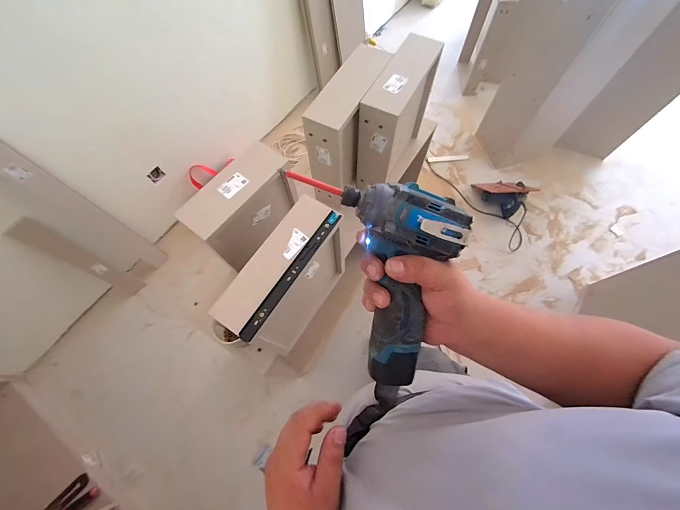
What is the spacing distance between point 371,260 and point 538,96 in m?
1.60

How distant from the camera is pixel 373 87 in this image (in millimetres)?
754

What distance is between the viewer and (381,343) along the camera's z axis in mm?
307

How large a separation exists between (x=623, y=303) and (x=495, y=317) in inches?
64.11

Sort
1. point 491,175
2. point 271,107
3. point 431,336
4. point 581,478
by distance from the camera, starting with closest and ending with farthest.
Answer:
point 581,478
point 431,336
point 491,175
point 271,107

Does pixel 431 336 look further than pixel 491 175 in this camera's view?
No

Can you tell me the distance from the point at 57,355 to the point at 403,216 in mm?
1857

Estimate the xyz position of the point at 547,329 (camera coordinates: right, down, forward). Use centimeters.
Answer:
(21.5, 7.7, 31.0)

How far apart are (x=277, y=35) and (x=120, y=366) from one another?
2062mm

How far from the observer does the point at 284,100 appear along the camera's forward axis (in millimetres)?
2169

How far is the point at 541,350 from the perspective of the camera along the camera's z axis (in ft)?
1.04

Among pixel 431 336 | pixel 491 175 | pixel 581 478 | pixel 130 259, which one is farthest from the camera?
pixel 491 175

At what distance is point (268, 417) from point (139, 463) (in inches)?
23.96

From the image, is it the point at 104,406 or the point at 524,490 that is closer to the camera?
the point at 524,490

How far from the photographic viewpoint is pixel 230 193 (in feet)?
2.08

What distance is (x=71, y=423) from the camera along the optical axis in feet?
4.14

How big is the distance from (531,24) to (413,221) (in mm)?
1810

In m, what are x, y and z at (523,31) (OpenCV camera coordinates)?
(0.921, -1.121, 1.496)

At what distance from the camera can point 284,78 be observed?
206.6cm

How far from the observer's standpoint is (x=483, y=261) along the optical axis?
1.70 m

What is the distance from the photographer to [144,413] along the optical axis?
4.595 ft

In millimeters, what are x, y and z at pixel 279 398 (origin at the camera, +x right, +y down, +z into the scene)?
(-275, 653, 1355)

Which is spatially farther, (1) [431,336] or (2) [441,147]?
(2) [441,147]
